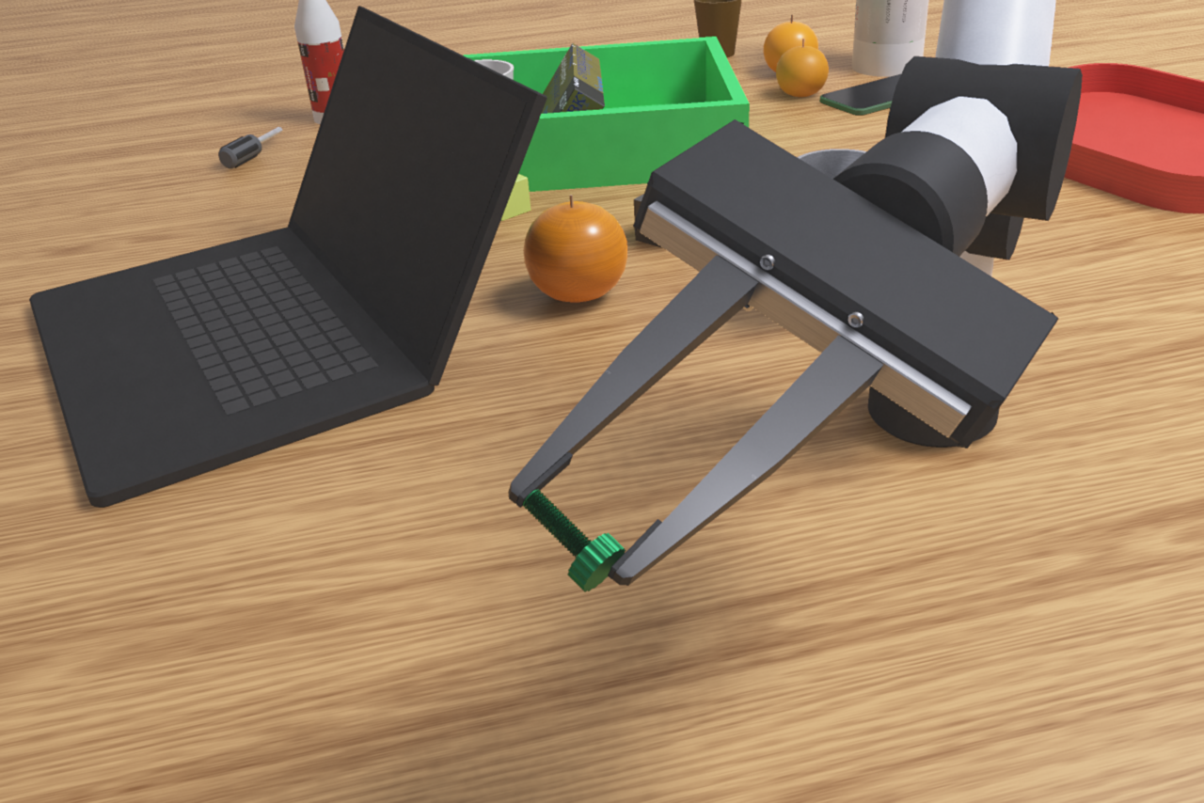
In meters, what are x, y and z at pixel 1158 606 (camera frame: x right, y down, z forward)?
(0.287, 0.106, 0.546)

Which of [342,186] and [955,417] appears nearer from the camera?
[955,417]

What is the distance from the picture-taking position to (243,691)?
0.535 m

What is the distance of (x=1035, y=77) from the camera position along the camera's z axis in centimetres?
43.1

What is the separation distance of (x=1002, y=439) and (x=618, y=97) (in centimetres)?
75.6

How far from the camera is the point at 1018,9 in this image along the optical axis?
456 mm

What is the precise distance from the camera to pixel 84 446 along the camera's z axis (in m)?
0.712

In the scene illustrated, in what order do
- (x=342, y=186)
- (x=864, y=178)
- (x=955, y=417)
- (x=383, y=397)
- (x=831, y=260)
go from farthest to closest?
(x=342, y=186), (x=383, y=397), (x=864, y=178), (x=831, y=260), (x=955, y=417)

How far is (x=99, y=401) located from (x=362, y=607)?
12.26 inches

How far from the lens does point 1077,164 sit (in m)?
1.008

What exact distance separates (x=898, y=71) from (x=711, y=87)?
27.3 centimetres

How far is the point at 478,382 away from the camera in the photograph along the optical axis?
2.536 ft

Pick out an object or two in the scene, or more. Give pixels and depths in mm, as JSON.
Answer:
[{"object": "screwdriver", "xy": [244, 149], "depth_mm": 1191}]

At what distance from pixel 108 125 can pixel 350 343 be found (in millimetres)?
773

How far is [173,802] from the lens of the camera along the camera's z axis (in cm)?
48.1

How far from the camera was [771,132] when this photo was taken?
1.185m

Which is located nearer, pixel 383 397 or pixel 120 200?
pixel 383 397

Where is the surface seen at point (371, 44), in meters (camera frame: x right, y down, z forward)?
(-0.200, -0.310, 0.918)
